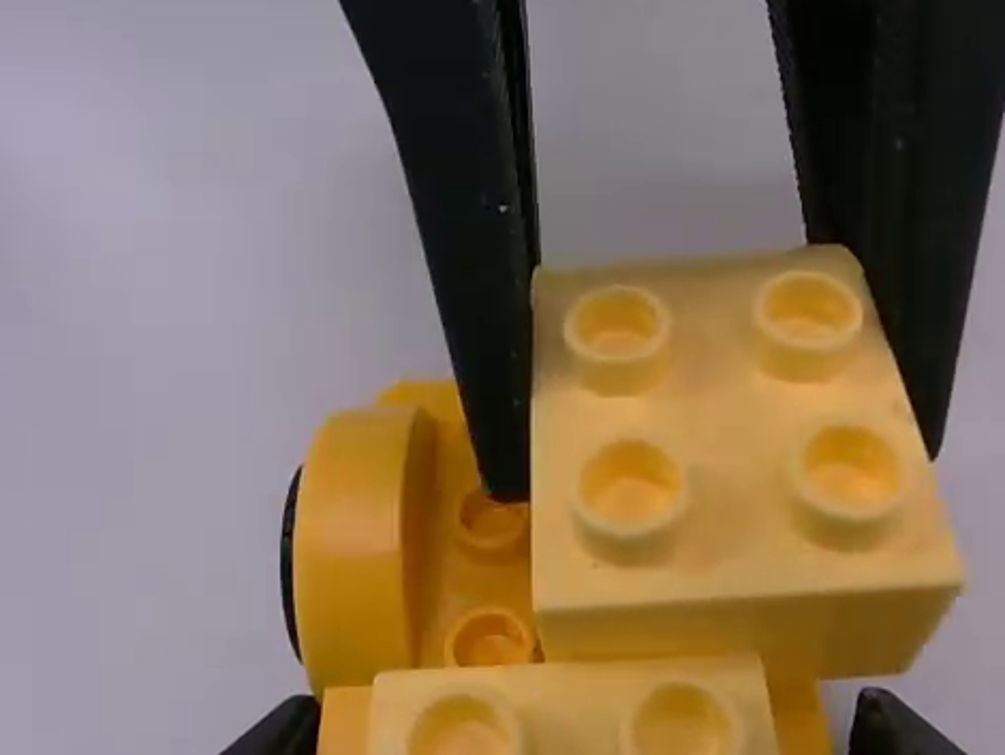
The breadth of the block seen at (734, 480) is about 33 millimeters.
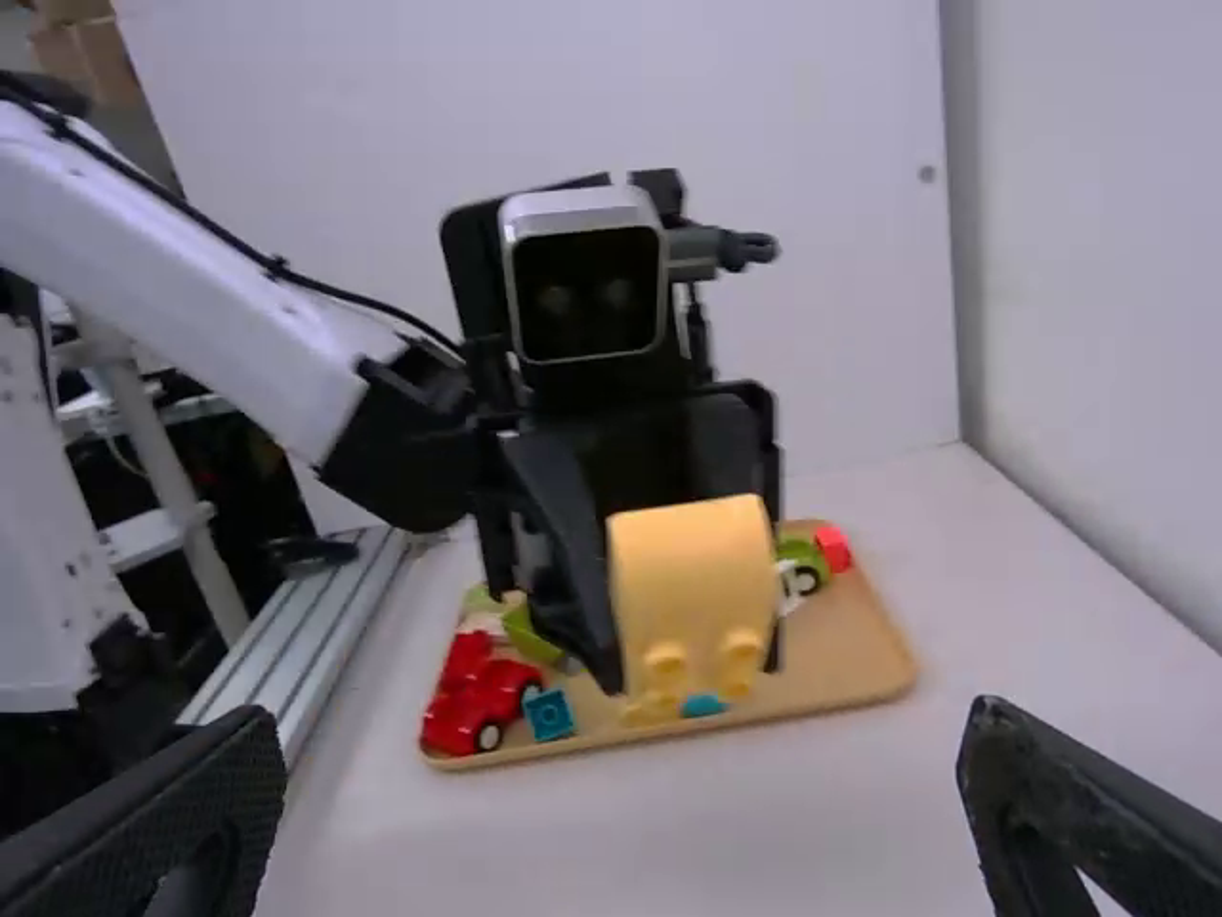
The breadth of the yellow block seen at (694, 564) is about 32 millimeters.
